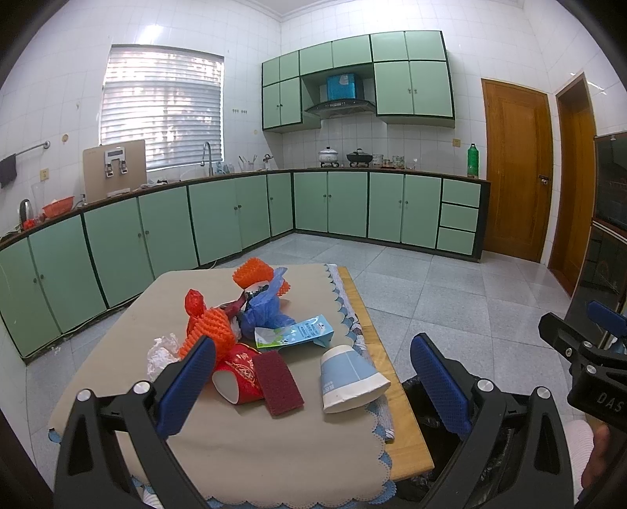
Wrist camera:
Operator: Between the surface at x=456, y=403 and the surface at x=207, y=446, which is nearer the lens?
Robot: Should be the surface at x=456, y=403.
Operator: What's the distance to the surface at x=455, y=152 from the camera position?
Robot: Maybe 6.6ft.
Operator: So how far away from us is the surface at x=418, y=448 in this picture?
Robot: I'd say 0.6ft.
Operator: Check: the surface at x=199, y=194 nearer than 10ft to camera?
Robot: Yes
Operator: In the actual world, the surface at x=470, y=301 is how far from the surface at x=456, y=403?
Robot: Around 5.2ft.
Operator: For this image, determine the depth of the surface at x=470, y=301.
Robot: The camera is 4.3ft from the surface at x=470, y=301.
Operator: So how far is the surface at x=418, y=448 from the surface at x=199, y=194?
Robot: Just about 6.5ft.
